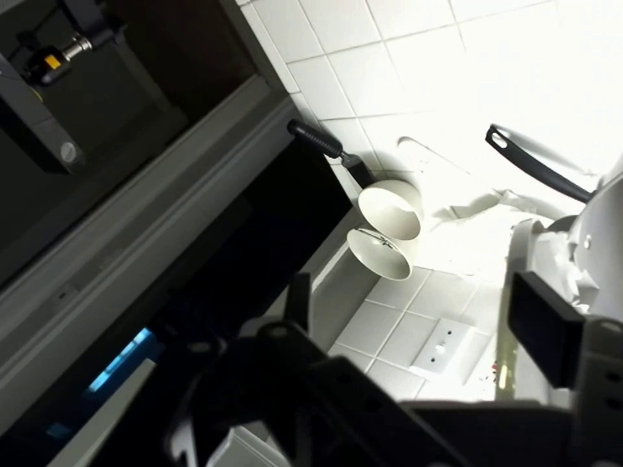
Tell me the distance from the viewpoint to the spot at (485,280).

About 87.3cm

How far does the camera sit from the spot at (125,192)?

About 199.8cm

Which one is closer up, the spot at (609,337) or the spot at (509,193)?

The spot at (609,337)

From where this photo was taken, how far away is the spot at (323,71)?

About 74.6cm

